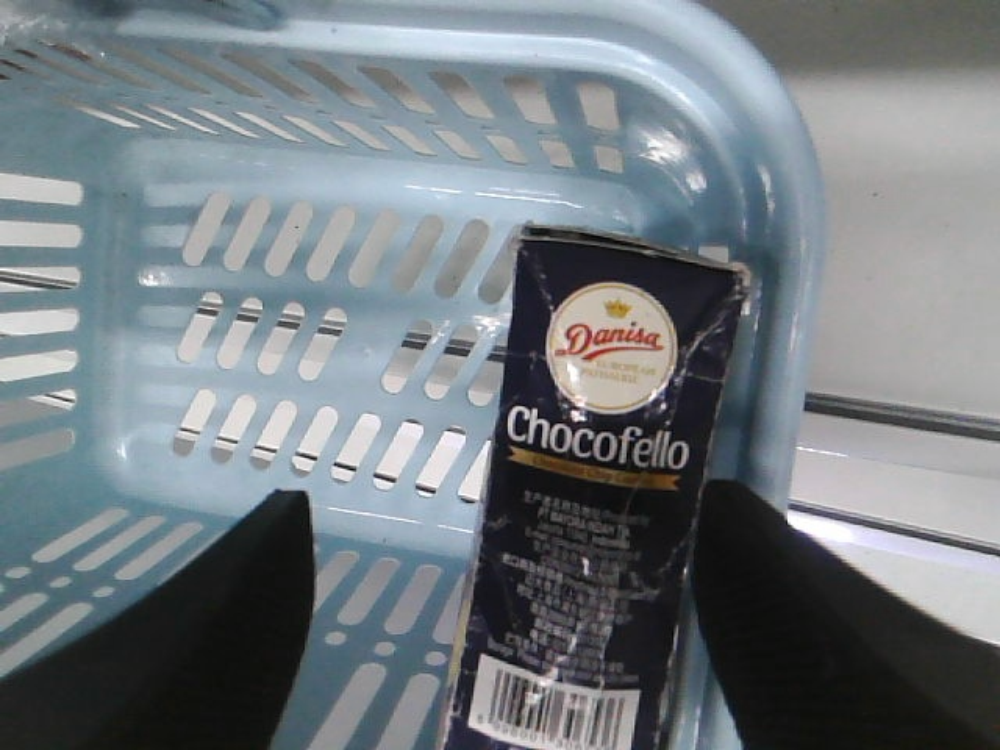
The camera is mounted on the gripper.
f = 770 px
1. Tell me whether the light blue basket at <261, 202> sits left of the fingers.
yes
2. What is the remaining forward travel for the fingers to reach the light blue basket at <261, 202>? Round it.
21 centimetres
